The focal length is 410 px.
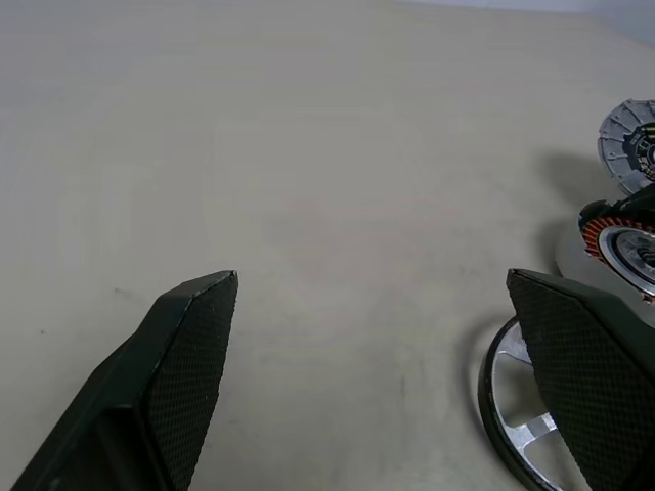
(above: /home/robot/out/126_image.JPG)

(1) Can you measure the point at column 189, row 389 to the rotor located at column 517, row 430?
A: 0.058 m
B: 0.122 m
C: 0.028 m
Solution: B
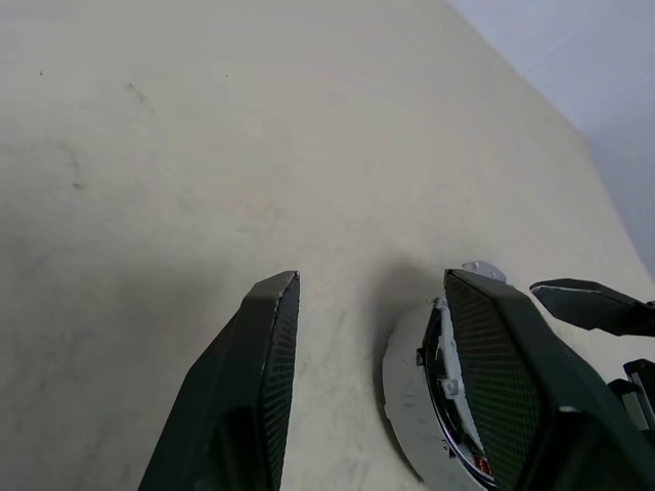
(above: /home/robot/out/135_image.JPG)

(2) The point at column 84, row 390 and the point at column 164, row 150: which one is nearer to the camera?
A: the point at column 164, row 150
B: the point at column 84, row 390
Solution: B
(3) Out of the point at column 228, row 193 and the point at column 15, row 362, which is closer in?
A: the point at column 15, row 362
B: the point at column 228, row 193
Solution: A
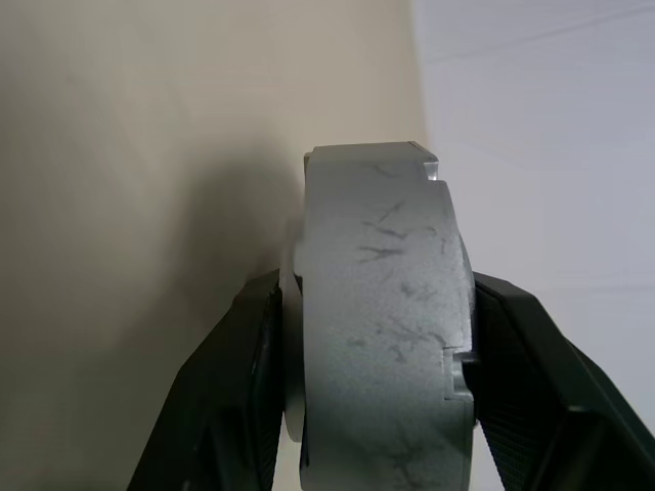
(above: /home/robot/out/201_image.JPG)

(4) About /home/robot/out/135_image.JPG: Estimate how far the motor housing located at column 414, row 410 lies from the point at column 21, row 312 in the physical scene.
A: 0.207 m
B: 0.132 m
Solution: B
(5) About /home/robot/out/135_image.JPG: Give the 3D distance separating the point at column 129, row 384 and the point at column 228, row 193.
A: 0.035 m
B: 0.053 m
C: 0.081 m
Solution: C
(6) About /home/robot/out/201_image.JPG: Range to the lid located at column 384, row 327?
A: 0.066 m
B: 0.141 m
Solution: A
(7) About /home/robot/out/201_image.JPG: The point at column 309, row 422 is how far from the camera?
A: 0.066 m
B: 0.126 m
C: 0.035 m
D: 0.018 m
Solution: A
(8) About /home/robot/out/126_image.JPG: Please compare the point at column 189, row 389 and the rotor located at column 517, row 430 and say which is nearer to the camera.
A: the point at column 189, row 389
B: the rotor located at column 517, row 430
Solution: A
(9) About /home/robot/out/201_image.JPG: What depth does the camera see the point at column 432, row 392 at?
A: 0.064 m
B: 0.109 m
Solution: A
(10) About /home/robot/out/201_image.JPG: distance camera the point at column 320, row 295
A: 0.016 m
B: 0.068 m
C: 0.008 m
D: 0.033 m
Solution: B
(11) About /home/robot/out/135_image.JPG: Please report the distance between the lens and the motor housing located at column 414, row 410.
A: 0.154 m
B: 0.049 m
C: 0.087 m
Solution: A
